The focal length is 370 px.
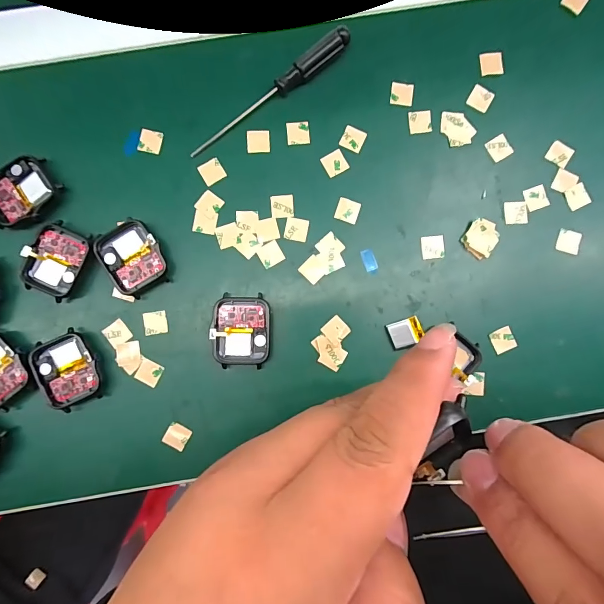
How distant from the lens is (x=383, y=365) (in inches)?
9.70

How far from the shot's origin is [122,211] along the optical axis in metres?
0.25

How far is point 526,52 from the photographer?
0.26m

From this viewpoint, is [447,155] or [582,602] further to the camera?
[447,155]

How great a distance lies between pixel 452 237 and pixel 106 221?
237mm

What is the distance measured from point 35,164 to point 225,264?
141mm

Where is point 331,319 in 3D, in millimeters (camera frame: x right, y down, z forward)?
(20, 12, 250)

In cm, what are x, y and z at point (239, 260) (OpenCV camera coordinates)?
(-4.3, -2.8, 25.2)

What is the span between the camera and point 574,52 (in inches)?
10.34

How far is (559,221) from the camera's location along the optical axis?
0.26m

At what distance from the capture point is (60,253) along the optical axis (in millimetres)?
243

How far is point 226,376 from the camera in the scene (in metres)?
0.25

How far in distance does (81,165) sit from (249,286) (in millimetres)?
146

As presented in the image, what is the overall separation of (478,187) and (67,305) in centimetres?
29.4

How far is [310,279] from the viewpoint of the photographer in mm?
251

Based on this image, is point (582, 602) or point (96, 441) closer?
point (582, 602)

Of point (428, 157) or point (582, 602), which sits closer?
point (582, 602)

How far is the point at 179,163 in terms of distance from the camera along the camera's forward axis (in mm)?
254

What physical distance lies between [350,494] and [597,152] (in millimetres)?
294

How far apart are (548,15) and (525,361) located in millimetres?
246

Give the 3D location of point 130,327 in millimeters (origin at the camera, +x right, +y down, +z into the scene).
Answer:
(-115, 17, 248)
